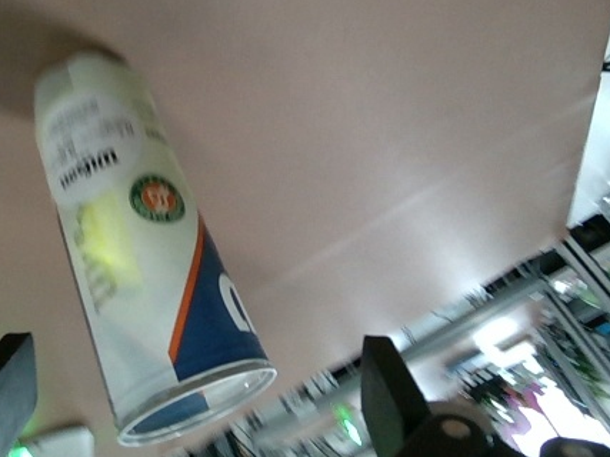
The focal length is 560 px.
Question: If we only count the gripper's forward direction, how far is the can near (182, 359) from the fingertips?
Answer: Around 6.6 centimetres.

Question: lateral offset of the can from the end effector's fingertips.
Answer: Left: 1.1 centimetres.

